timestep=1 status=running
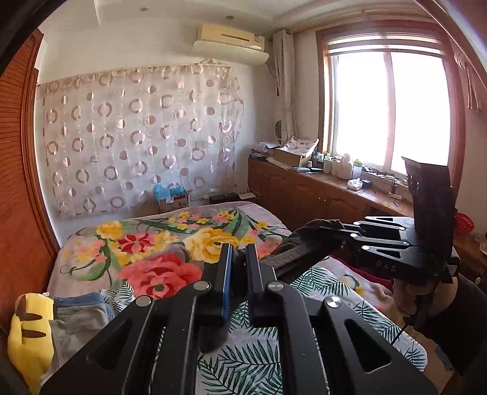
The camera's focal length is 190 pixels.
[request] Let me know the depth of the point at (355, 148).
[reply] ~1.53 m
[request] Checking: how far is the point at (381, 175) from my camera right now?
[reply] ~1.24 m
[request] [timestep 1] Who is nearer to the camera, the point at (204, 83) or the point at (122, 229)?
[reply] The point at (122, 229)
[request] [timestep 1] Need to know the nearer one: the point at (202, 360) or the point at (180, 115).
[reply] The point at (202, 360)
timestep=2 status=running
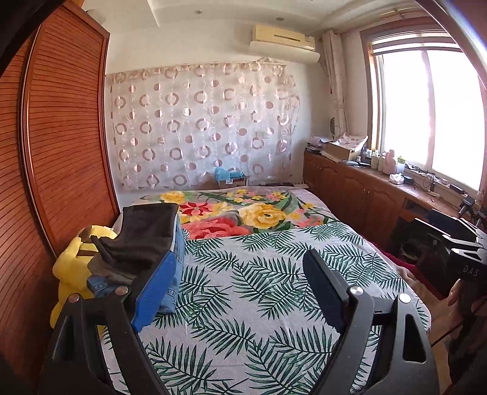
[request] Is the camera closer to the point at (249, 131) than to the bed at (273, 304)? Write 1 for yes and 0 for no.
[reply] 0
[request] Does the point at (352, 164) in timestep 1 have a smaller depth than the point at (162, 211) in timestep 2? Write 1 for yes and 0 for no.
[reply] 0
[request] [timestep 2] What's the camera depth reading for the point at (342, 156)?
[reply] ~1.67 m
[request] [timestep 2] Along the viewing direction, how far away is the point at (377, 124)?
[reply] ~1.47 m
